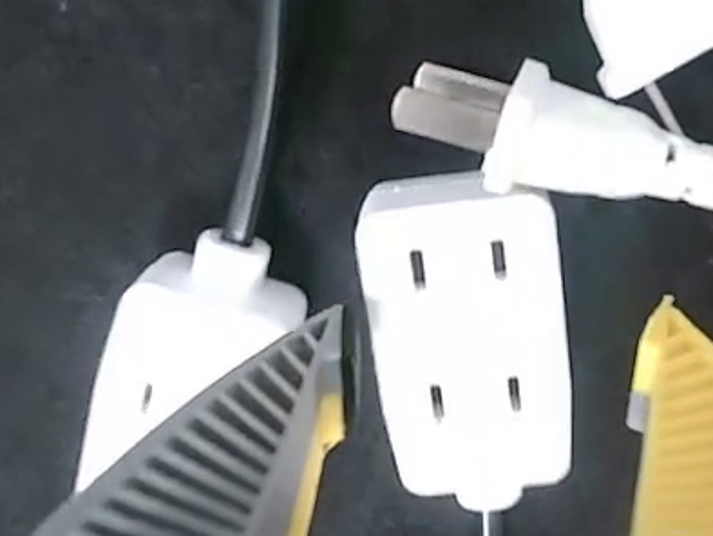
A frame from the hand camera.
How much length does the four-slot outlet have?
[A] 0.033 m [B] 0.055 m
[B] 0.055 m

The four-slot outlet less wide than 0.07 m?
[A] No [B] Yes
[B] Yes

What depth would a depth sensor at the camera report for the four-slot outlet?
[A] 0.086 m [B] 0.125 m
[B] 0.125 m

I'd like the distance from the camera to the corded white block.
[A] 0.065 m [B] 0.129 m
[B] 0.129 m

